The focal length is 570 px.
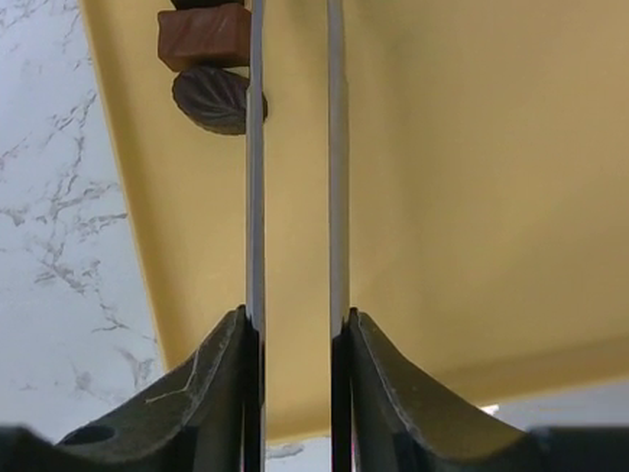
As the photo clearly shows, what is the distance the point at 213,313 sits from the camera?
0.224 meters

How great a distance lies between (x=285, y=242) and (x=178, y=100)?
0.067 m

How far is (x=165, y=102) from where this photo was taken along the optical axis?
0.229m

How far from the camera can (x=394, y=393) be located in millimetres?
91

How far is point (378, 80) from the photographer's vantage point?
21.1 centimetres

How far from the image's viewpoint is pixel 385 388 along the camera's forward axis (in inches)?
3.63

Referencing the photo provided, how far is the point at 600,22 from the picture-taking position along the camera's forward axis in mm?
195

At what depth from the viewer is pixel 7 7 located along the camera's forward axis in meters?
0.248

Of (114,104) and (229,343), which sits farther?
(114,104)

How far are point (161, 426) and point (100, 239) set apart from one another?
0.583ft

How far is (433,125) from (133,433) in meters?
0.164

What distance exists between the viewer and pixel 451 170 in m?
0.205

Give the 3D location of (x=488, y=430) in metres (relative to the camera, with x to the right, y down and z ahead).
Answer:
(0.023, 0.025, 0.074)

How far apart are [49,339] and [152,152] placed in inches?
3.70

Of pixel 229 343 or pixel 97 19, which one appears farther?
pixel 97 19

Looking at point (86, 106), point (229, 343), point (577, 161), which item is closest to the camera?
point (229, 343)

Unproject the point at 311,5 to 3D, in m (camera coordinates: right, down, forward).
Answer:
(-0.001, -0.088, 0.216)

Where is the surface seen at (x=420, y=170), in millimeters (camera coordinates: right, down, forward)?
(38, -24, 208)

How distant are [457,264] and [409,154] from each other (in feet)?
0.143

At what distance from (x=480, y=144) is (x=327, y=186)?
0.057 m

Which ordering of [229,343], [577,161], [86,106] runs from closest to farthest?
[229,343] < [577,161] < [86,106]

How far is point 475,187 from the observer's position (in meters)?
0.203

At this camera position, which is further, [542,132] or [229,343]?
[542,132]
